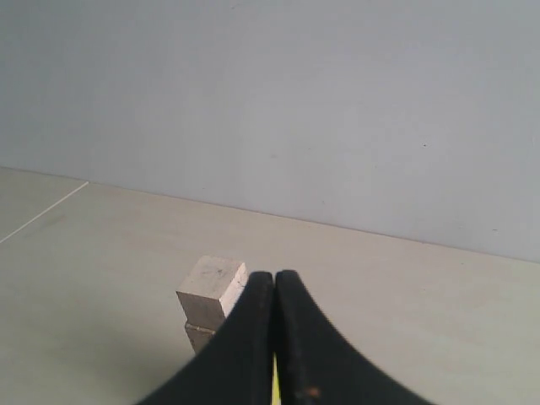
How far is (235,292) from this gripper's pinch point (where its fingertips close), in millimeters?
206

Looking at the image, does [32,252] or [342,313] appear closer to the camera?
[342,313]

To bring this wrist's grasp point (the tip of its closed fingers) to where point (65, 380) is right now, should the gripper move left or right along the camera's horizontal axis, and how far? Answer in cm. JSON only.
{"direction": "left", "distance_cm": 26.5}

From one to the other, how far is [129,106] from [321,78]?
0.403m

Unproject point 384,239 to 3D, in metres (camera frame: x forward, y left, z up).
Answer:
(0.672, -0.186, -0.085)

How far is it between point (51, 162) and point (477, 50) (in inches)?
38.35

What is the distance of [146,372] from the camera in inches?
20.99

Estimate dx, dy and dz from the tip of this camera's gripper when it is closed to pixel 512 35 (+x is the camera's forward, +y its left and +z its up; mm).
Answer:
(324, -256, 194)

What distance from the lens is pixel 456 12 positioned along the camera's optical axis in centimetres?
45.7

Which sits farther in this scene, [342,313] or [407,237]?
[407,237]

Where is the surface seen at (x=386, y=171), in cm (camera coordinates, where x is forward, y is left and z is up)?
(61.0, -17.1, 2.2)

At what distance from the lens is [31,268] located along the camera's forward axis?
2.512 ft

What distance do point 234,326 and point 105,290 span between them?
665mm

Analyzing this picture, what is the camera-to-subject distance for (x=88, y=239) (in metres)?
0.816

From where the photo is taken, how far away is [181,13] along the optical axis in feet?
2.040

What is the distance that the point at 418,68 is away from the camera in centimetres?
50.7

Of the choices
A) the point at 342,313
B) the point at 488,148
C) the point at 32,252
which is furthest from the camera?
the point at 32,252

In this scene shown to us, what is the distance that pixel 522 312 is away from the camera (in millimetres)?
512

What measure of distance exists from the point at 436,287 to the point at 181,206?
0.514 meters

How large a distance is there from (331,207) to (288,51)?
266 millimetres

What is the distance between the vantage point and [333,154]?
0.636 meters

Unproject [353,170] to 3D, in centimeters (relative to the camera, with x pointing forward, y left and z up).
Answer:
(63.6, -12.9, 2.6)

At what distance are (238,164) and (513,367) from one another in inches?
19.41

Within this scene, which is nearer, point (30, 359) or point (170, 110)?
point (30, 359)

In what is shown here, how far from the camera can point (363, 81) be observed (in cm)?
54.9

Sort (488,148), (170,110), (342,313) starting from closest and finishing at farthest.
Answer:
1. (488,148)
2. (342,313)
3. (170,110)

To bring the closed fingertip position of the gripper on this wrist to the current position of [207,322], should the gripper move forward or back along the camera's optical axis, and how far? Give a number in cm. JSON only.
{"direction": "forward", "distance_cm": 20.0}
